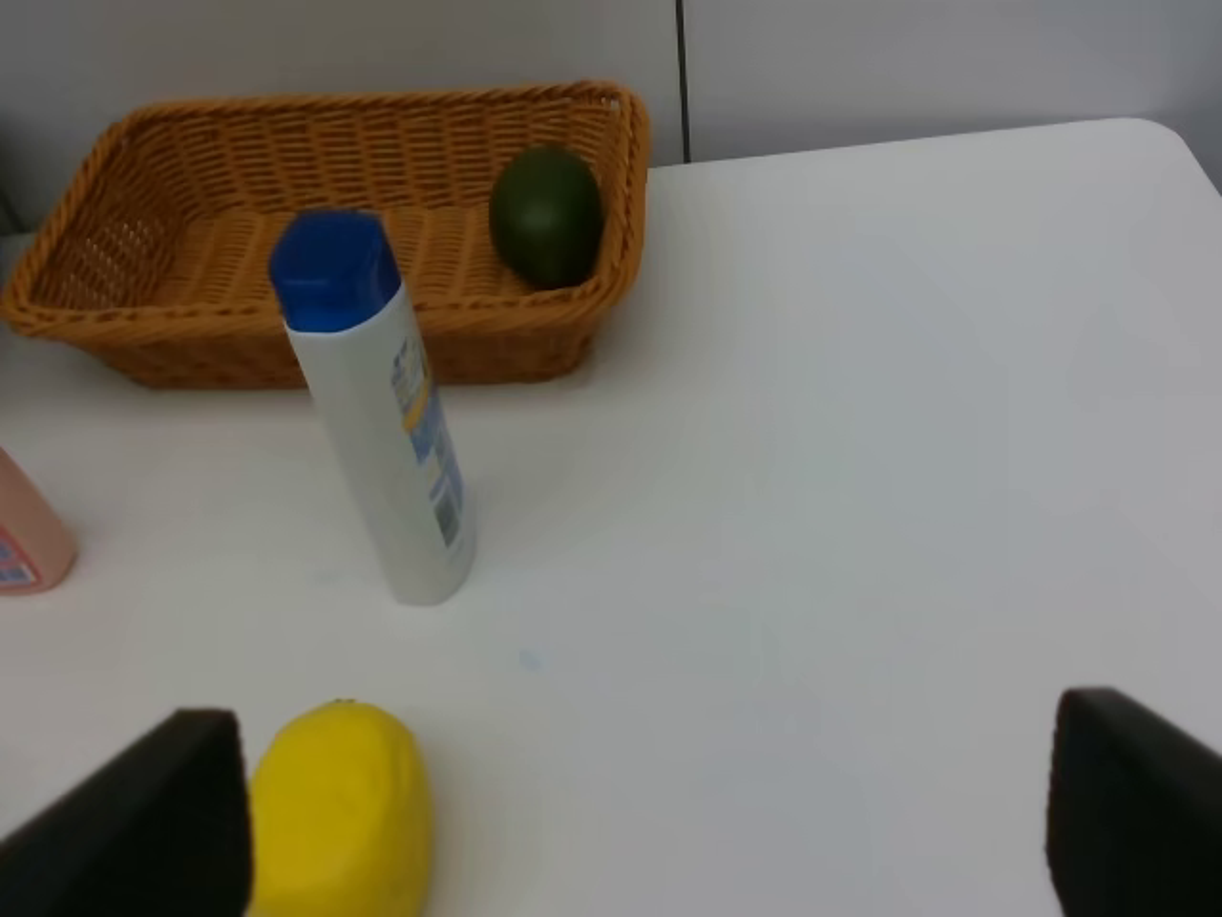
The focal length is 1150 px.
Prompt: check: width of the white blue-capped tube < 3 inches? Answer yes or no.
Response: yes

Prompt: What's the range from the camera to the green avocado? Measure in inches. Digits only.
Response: 22.0

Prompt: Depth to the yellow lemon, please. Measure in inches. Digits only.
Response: 14.0

